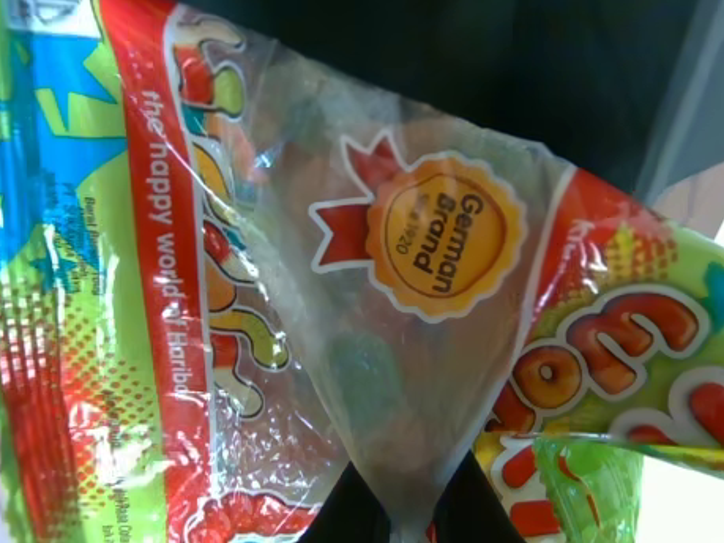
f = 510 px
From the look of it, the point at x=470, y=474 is 7.3 cm from the camera.
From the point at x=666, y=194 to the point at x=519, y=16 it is 21.5 cm.
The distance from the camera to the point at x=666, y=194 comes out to 34.5 cm.
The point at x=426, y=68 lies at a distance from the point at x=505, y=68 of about 4.4 cm.
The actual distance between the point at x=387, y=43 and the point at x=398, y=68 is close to 1.1 cm.
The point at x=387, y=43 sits 18.4 cm from the camera.
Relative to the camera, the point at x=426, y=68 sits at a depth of 19.8 cm.
